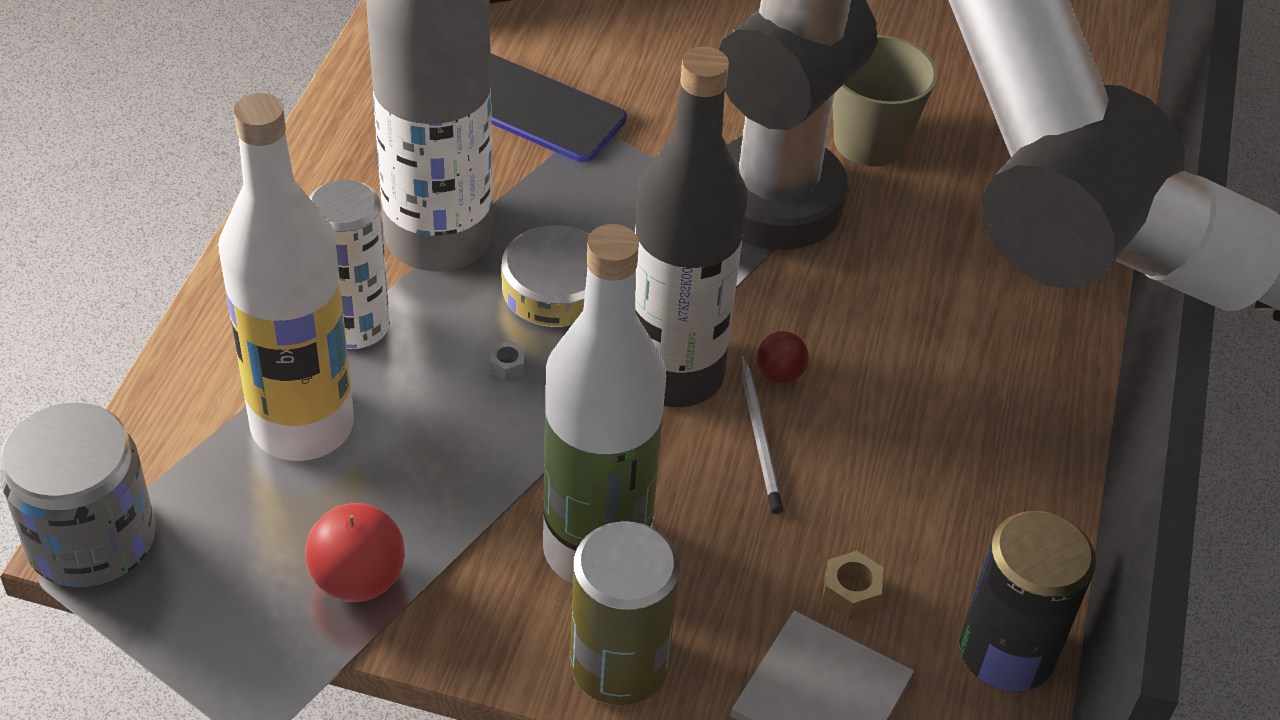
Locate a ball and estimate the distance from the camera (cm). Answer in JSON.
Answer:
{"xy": [782, 357], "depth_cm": 136.6}

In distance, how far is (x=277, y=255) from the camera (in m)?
1.173

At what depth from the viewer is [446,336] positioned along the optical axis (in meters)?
1.406

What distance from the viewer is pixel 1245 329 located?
2.327 meters

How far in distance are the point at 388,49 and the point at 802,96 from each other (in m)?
0.308

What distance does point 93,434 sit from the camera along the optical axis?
1.198 meters

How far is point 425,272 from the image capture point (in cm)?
145.0

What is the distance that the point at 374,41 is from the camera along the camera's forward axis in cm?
130.4

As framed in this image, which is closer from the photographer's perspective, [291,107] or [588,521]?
[588,521]

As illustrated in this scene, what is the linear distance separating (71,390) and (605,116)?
35.81 inches

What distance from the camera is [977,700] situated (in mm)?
1218

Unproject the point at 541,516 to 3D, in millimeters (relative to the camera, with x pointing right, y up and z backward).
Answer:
(-70, -112, -1301)

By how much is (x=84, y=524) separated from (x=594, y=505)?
331 mm

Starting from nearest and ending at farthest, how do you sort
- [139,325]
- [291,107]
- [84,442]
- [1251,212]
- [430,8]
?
[1251,212]
[84,442]
[430,8]
[139,325]
[291,107]

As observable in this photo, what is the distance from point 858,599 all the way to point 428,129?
0.461m

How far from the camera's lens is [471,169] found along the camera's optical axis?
4.547ft

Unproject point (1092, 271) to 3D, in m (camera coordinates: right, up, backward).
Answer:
(0.266, 0.052, -1.069)

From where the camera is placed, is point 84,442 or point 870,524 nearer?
point 84,442
